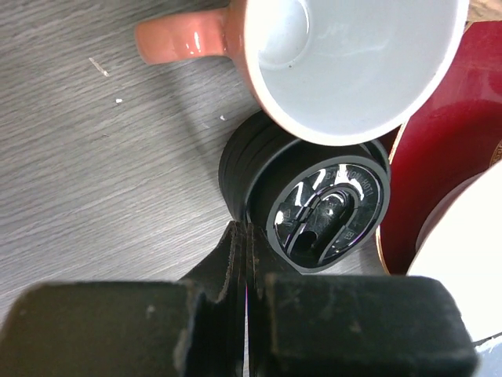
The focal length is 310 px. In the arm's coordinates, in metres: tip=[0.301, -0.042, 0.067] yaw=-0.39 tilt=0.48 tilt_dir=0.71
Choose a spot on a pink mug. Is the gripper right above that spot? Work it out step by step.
Pink mug: pixel (339, 71)
Where the gripper would land: (238, 211)
Error right in the picture: about 0.045 m
Error up in the picture: about 0.070 m
Picture right, in the arm's axes = (cos(yaw), sin(yaw)) = (cos(-0.39), sin(-0.39)) = (0.925, -0.380)
Picture up, in the arm's axes = (-sin(yaw), cos(yaw)) = (0.380, 0.925)
Move = error right * picture right + error up * picture up = 0.045 * (0.925, -0.380) + 0.070 * (0.380, 0.925) = (0.068, 0.048) m
Goal = tip + move = (0.301, -0.042) + (0.068, 0.048) = (0.369, 0.006) m
Distance to move = sqrt(0.068^2 + 0.048^2) = 0.083 m
Lined up (within 0.02 m)? 0.083 >= 0.02, so no
